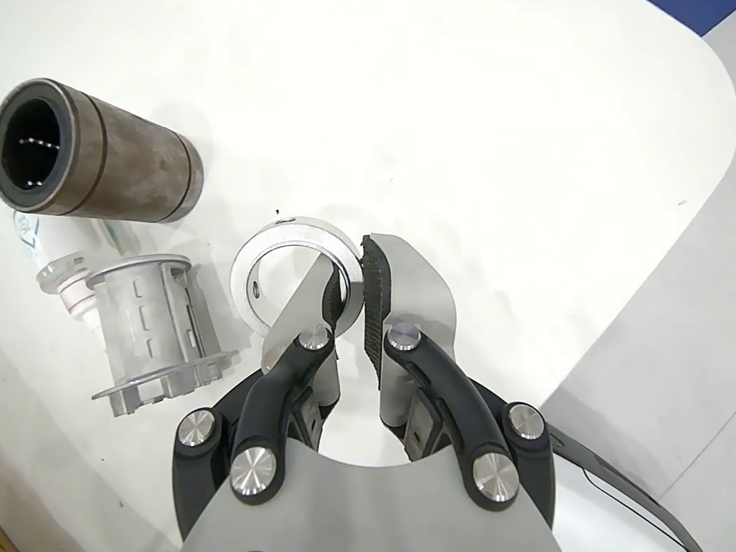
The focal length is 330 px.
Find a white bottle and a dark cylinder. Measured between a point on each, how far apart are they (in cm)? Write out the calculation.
White bottle: pixel (56, 265), depth ~ 15.5 cm
Dark cylinder: pixel (101, 161), depth ~ 12.4 cm
Offset across the image ~ 6.6 cm
Depth offset = 15.5 - 12.4 = 3.1 cm
Total distance = sqrt(offset across the image**2 + depth offset**2) = sqrt(6.6**2 + 3.1**2) = 7.3 cm
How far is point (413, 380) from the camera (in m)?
0.080
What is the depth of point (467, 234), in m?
0.157
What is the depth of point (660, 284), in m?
0.709
